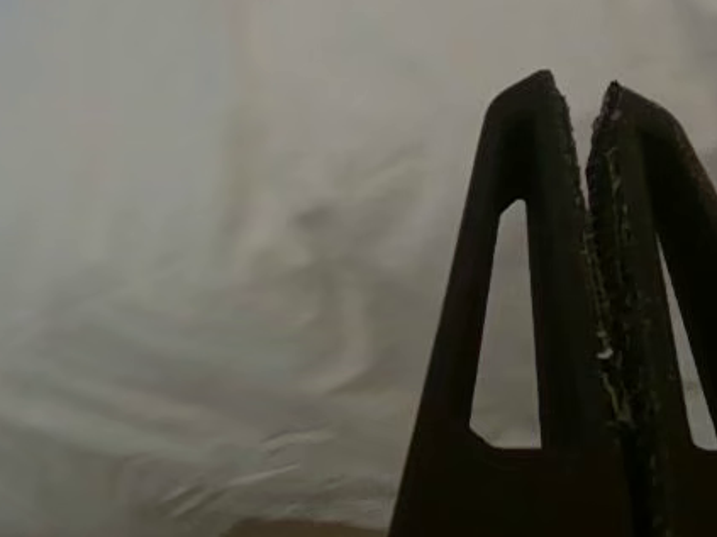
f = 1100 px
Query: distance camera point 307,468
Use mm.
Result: around 833 millimeters
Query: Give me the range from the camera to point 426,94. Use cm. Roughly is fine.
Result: around 65 centimeters
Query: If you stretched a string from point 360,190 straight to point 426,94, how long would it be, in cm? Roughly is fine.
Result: around 8 centimeters
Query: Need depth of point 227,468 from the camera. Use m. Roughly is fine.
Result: around 0.84 meters
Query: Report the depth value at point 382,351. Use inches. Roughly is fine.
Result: around 30 inches
